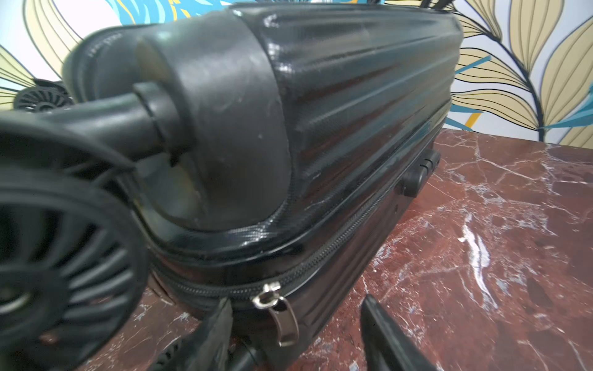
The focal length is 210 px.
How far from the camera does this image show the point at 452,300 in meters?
0.197

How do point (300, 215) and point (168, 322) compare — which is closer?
point (300, 215)

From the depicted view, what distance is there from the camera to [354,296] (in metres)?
0.210

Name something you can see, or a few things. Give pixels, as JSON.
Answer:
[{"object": "wheel", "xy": [64, 257]}]

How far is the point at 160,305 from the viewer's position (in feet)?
0.750

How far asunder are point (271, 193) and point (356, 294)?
0.585 feet

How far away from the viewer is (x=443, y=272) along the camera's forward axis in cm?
22.1

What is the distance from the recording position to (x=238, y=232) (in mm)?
85

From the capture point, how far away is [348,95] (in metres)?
0.098

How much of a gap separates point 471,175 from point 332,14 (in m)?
0.387

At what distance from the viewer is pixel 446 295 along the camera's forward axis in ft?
0.660

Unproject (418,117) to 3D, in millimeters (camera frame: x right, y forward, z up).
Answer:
(106, 180, 55)

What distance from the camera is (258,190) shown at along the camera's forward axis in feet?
0.264

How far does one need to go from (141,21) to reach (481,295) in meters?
0.664

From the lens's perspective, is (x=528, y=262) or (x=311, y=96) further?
(x=528, y=262)

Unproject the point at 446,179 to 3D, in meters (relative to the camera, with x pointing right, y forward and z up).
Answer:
(0.253, 0.349, 0.009)

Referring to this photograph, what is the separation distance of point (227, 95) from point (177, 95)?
0.55 inches

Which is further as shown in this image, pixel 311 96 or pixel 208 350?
pixel 311 96
